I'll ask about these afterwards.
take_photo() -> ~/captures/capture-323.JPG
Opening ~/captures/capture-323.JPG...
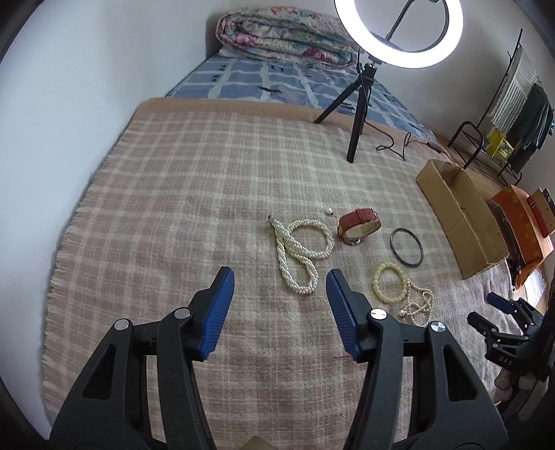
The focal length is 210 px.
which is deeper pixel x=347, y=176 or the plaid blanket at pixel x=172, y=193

Pixel x=347, y=176.

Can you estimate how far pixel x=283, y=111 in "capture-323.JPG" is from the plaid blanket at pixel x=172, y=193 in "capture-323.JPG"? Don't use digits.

Thirty-three centimetres.

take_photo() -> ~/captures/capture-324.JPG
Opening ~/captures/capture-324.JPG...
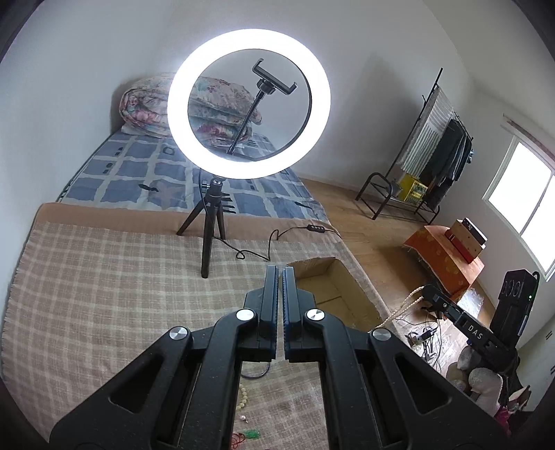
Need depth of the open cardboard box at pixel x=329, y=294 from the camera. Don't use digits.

Fifty-one centimetres.

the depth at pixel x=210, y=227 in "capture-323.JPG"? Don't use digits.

Twenty-six centimetres.

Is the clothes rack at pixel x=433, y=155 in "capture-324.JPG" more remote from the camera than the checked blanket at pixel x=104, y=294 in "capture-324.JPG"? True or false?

True.

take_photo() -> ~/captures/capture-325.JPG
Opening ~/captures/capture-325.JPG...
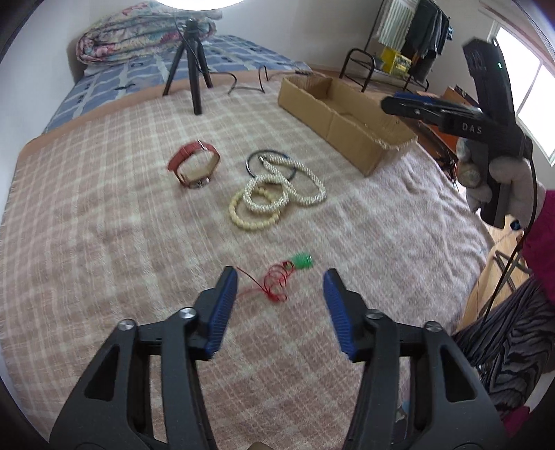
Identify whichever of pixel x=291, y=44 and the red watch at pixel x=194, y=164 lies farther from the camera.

Pixel x=291, y=44.

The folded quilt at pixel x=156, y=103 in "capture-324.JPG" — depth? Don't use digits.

Seventy-eight centimetres.

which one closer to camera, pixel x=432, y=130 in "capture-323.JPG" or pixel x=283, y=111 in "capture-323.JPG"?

Pixel x=283, y=111 in "capture-323.JPG".

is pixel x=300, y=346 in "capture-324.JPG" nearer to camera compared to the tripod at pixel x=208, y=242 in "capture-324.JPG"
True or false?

True.

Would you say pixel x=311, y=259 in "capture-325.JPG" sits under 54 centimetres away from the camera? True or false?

True.

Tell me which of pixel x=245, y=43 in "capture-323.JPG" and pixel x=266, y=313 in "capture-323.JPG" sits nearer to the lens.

Pixel x=266, y=313 in "capture-323.JPG".

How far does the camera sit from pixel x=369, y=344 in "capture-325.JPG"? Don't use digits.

Six centimetres.

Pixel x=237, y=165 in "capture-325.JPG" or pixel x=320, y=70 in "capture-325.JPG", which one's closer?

Pixel x=237, y=165 in "capture-325.JPG".

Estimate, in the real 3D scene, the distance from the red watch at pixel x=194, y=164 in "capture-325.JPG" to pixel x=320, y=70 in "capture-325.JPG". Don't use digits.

Two hundred twelve centimetres.

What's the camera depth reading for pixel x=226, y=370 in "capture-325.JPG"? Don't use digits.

Fifteen centimetres.

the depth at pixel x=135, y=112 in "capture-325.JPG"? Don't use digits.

Thirty-three centimetres.

